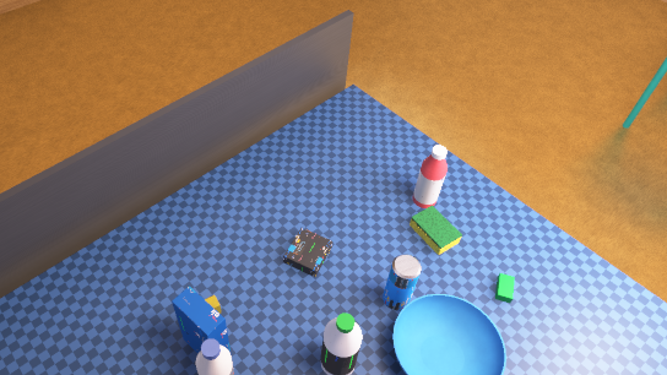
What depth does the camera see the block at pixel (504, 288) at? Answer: 1184 millimetres
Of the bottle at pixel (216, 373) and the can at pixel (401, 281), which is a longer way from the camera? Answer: the can
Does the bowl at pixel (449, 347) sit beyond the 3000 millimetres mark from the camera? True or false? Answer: false
